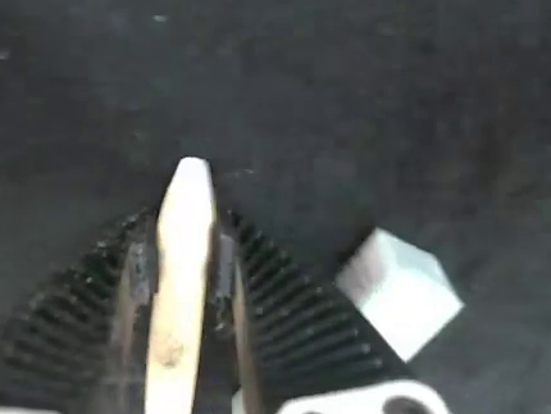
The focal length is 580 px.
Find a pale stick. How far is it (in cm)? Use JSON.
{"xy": [182, 260], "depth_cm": 12.1}
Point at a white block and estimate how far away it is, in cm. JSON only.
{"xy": [400, 290], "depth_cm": 11.2}
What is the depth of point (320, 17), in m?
0.10
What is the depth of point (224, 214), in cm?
12.0
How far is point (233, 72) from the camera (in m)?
0.11
